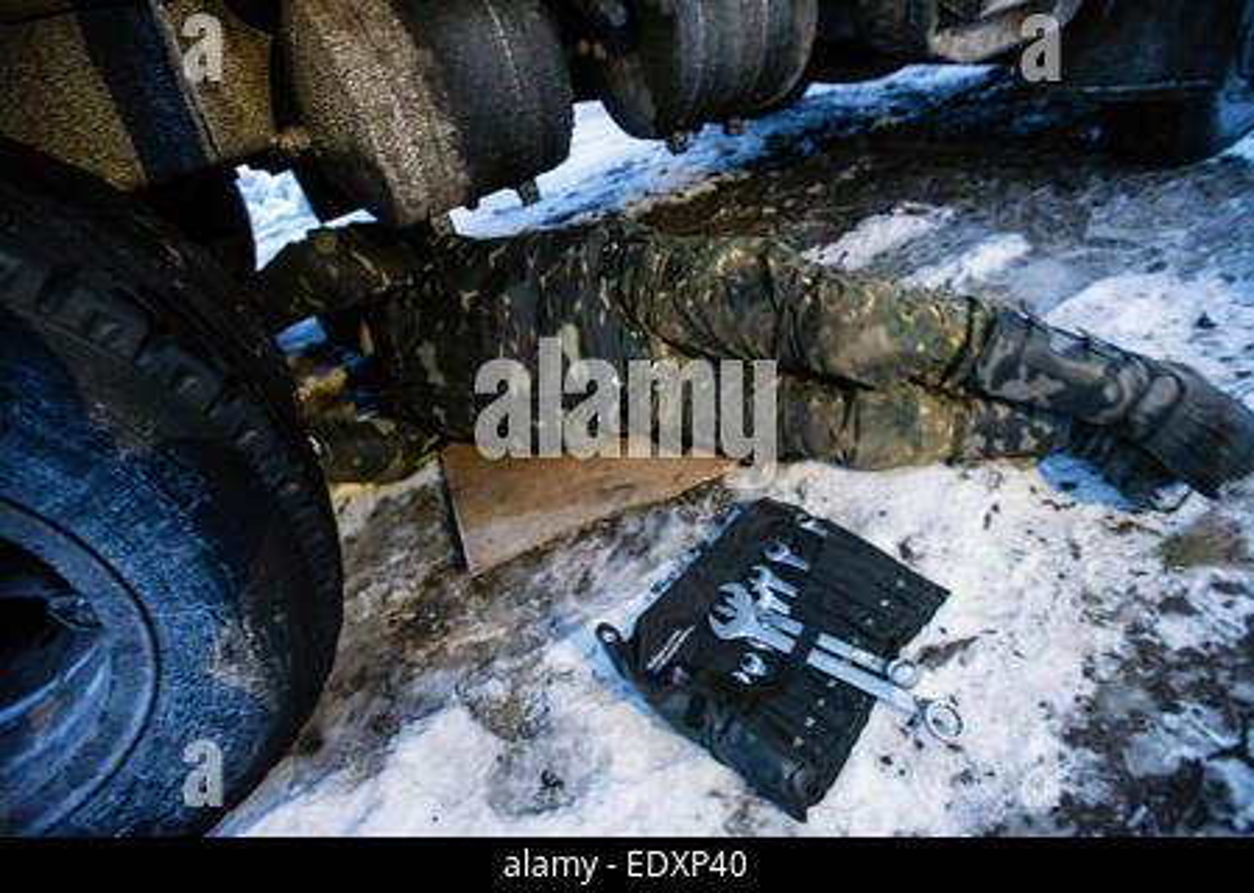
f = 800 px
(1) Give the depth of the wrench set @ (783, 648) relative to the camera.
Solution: 81.0 centimeters
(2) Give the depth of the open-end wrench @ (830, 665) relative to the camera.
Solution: 78.1 centimeters
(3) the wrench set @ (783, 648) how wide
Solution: 36.5 centimeters
